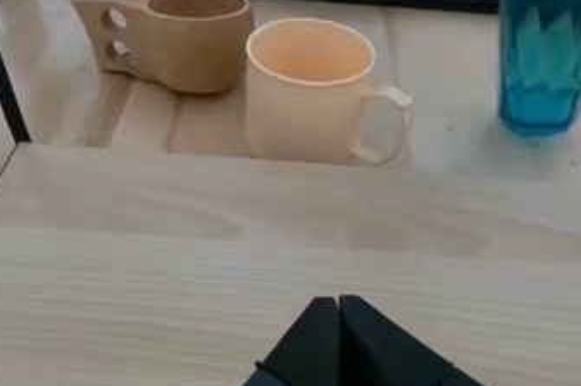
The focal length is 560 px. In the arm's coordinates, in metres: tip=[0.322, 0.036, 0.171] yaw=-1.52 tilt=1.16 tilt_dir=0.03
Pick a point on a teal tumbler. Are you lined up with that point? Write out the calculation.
Teal tumbler: pixel (550, 14)
Spot straight below the gripper: below the picture
Offset right in the picture: about 0.172 m
Offset up in the picture: about 0.297 m
Picture right, in the arm's axes = (cos(yaw), sin(yaw)) = (cos(-1.52), sin(-1.52)) = (0.051, -0.999)
Picture up, in the arm's axes = (-sin(yaw), cos(yaw)) = (0.999, 0.051)
Move = offset right * picture right + offset up * picture up = 0.172 * (0.051, -0.999) + 0.297 * (0.999, 0.051) = (0.305, -0.157) m
Target = tip + move = (0.322, 0.036) + (0.305, -0.157) = (0.627, -0.121) m
Distance to move = sqrt(0.305^2 + (-0.157)^2) = 0.343 m
Lined up (within 0.02 m)? 0.343 >= 0.02, so no
